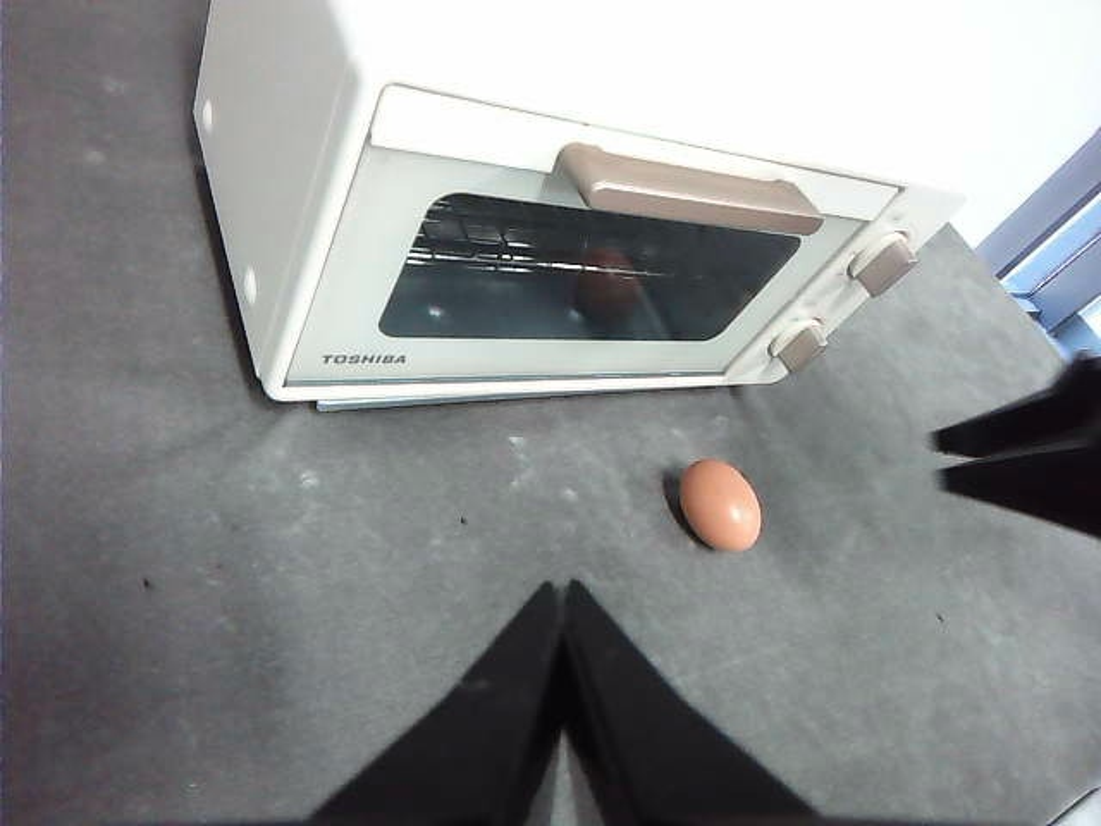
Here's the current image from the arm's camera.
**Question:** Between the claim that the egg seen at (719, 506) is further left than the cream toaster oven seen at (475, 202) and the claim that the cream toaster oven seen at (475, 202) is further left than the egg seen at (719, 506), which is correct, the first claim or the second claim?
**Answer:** the second claim

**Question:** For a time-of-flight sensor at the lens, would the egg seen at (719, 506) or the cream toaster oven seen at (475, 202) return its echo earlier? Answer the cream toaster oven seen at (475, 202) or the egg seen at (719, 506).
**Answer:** the cream toaster oven

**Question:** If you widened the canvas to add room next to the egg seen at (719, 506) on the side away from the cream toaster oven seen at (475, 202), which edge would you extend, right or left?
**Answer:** right

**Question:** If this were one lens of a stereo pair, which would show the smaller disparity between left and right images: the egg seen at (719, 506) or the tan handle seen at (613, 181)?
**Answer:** the egg

